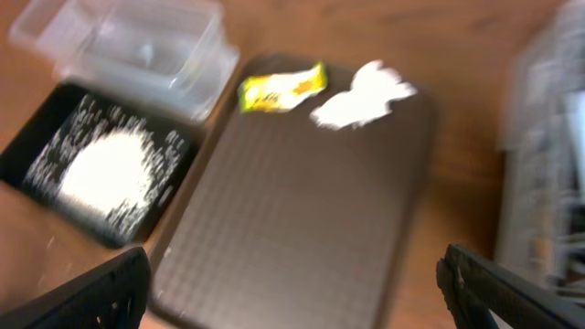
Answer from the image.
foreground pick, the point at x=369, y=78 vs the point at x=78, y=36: the point at x=369, y=78
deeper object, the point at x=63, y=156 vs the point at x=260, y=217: the point at x=63, y=156
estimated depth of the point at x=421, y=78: 43.2 centimetres
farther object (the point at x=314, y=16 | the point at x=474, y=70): the point at x=314, y=16
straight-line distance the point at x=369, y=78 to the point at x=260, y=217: 24.4 centimetres
